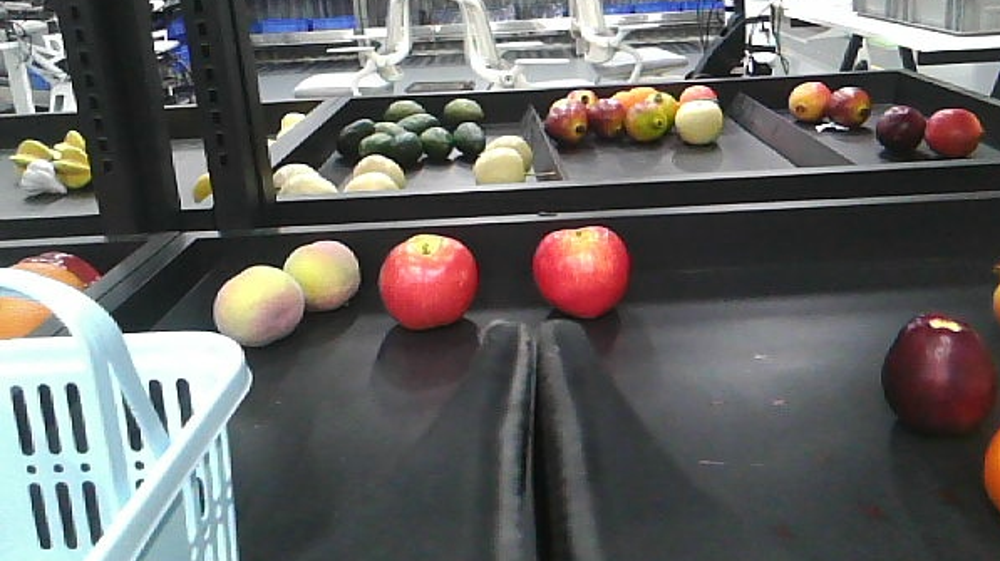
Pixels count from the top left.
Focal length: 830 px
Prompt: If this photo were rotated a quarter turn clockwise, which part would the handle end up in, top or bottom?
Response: top

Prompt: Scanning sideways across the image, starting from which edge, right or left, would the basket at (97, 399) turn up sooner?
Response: left

